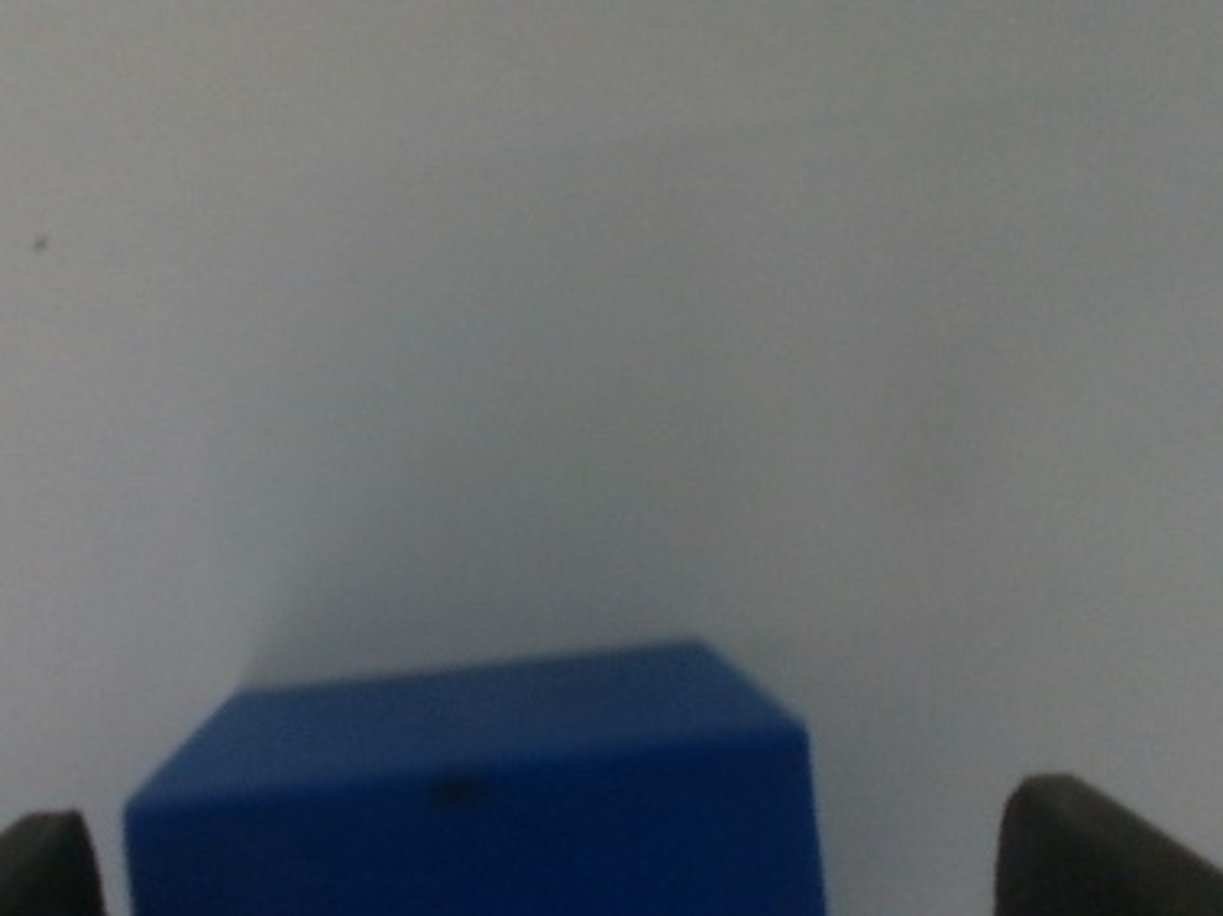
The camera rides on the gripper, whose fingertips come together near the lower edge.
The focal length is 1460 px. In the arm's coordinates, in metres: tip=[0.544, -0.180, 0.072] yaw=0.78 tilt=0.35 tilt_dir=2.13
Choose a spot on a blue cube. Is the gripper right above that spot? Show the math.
Blue cube: pixel (477, 882)
Where the gripper would land: (564, 909)
Gap right in the picture ≈ -0.007 m
Gap up in the picture ≈ 0.003 m
Picture right, in the arm's axes = (cos(yaw), sin(yaw)) = (cos(0.78), sin(0.78)) = (0.711, 0.703)
Picture up, in the arm's axes = (-sin(yaw), cos(yaw)) = (-0.703, 0.711)
Move = gap right · picture right + gap up · picture up = -0.007 · (0.711, 0.703) + 0.003 · (-0.703, 0.711) = (-0.007, -0.003) m
New position = tip + move = (0.544, -0.180) + (-0.007, -0.003) = (0.537, -0.183) m
Length of the move = √((-0.007)² + (-0.003)²) = 0.008 m
Lined up (within 0.02 m)? 0.008 < 0.02, so yes
